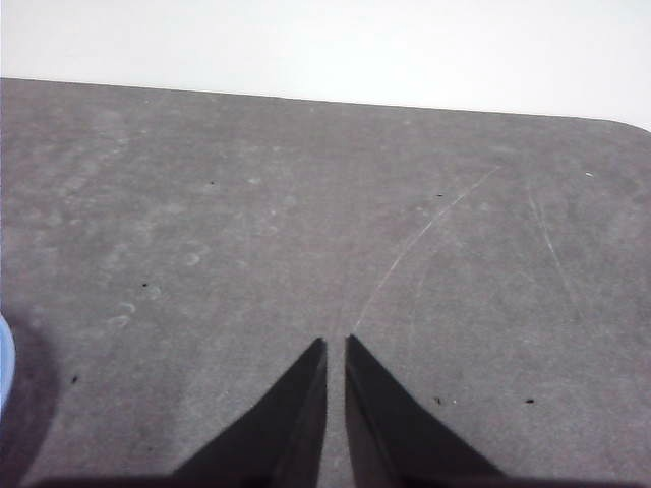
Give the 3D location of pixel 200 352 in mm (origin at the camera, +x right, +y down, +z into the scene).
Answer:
(-78, 64, 269)

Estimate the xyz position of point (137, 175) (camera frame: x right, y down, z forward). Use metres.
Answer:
(-0.189, -0.065, 0.444)

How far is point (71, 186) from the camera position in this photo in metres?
0.416

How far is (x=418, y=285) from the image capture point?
339 millimetres

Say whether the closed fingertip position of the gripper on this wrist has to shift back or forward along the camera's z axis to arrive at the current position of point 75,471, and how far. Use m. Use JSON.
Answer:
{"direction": "forward", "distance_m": 0.082}

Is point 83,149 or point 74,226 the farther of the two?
point 83,149

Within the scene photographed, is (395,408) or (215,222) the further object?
(215,222)

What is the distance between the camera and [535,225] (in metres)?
0.430

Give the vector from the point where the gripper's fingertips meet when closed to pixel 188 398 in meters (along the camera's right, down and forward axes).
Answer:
(-0.077, 0.052, 0.120)

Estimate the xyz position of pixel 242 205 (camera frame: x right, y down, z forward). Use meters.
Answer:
(-0.082, -0.033, 0.414)

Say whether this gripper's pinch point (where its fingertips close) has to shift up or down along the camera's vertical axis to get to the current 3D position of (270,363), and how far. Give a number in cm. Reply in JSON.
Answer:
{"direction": "down", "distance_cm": 4.1}

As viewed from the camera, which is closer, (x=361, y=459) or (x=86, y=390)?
(x=361, y=459)

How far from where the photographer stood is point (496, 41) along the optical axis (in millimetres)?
653

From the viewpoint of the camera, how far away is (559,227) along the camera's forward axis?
43.0cm

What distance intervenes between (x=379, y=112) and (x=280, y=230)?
35.7cm

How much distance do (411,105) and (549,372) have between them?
0.512 meters

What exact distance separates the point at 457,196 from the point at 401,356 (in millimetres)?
236

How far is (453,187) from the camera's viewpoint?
1.586 ft

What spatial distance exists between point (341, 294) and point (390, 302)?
0.035m

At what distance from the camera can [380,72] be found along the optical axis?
672 millimetres

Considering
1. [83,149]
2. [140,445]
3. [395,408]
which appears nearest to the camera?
[395,408]

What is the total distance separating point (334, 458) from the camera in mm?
221

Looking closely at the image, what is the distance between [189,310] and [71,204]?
0.575 ft

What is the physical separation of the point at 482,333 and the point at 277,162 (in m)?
0.292

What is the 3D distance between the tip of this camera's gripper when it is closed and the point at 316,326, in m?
0.173

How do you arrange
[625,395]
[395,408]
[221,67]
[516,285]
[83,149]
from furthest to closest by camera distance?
[221,67]
[83,149]
[516,285]
[625,395]
[395,408]

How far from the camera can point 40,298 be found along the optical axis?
0.965 feet
